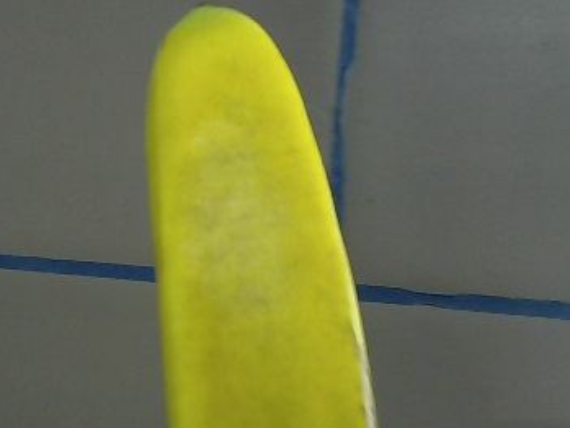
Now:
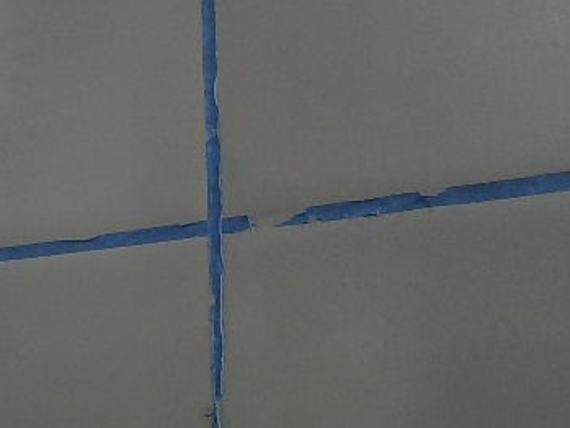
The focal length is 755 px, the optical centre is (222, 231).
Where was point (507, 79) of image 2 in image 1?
[27, 178]
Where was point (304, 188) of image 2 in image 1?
out of view
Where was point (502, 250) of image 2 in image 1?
out of view
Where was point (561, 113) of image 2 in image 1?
[53, 214]
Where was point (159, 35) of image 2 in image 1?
out of view
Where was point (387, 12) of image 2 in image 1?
out of view
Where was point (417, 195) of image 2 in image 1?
out of view
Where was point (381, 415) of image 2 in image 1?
out of view
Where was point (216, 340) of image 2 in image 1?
out of view
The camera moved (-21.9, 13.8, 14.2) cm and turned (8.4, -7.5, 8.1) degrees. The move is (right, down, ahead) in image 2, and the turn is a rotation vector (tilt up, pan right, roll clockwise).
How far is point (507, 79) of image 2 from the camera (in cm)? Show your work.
In image 1: (27, 178)
Lens distortion: small
With the camera's turn undone = (27, 178) rotated by (-8.4, 7.5, -8.1) degrees = (131, 309)
Disparity in x = 131 − 507 = -376 px
Pixels from centre = 131 − 222 = -91 px
Depth = (focal length × move right − pixels from centre × move ahead) / disparity = (755 × (-21.9) − (-91) × 14.2) / (-376) = (-16534.5 − (-1292.2)) / (-376) = -15242.3 / (-376) = 40.5 cm
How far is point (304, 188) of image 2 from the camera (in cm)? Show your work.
In image 1: out of view, so can't triangulate
Estimated depth ≈ 44.4 cm
